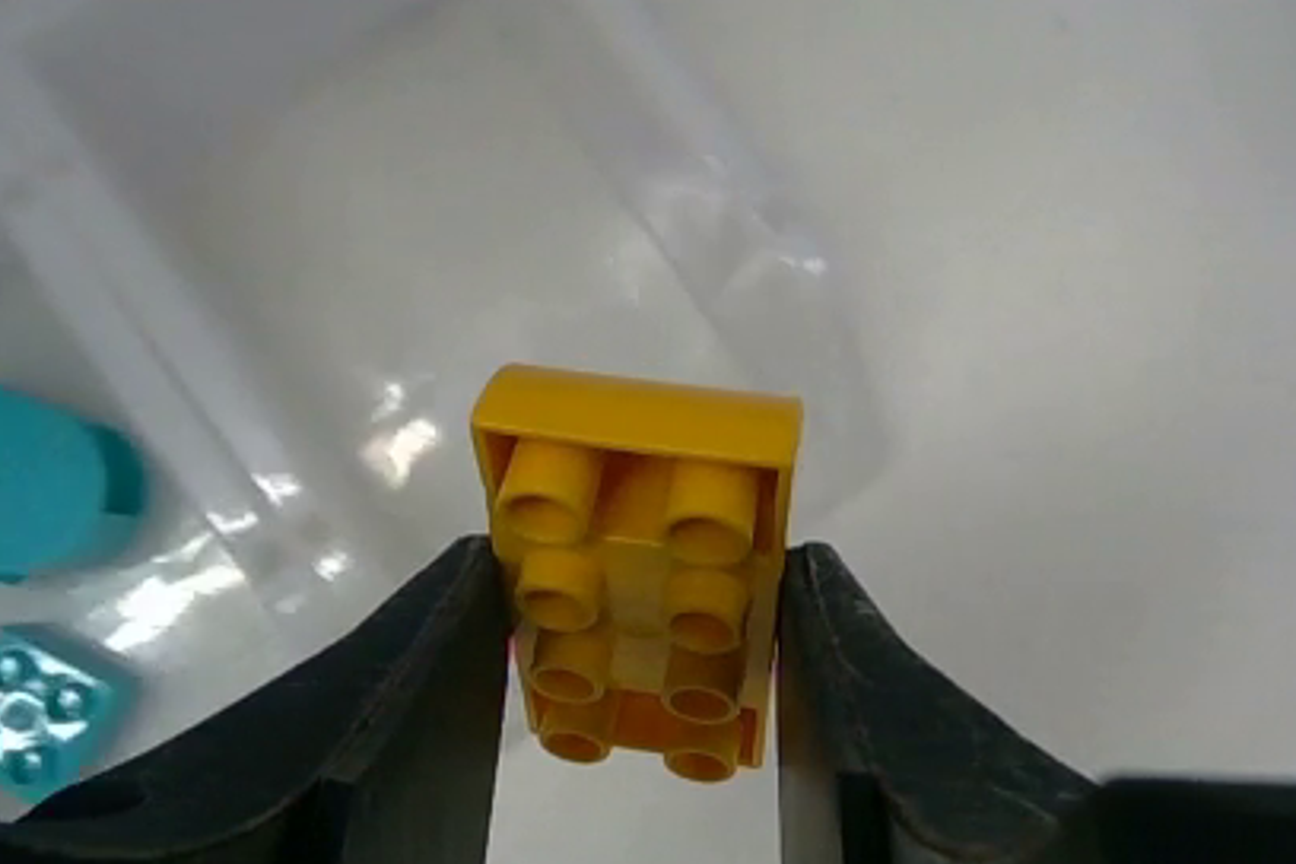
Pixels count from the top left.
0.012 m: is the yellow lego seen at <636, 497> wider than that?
Yes

